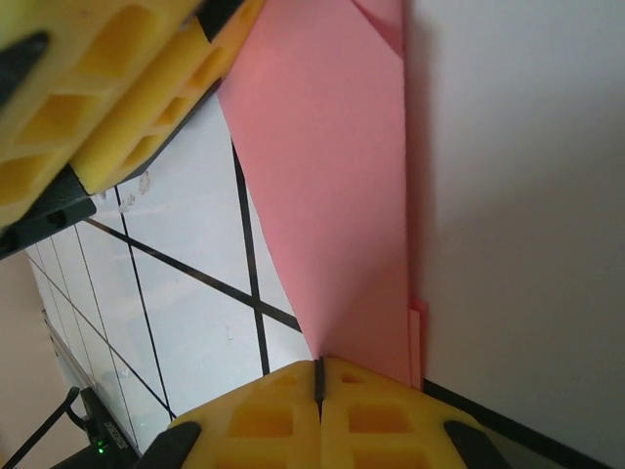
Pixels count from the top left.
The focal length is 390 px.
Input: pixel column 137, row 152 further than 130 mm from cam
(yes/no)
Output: no
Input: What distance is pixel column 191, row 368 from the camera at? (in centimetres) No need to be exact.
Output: 17 cm
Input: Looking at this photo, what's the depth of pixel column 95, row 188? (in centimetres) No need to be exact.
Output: 8 cm
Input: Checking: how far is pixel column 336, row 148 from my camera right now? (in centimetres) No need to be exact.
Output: 7 cm
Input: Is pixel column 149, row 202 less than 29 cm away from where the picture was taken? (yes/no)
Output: yes
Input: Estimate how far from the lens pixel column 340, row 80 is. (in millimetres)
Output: 66 mm
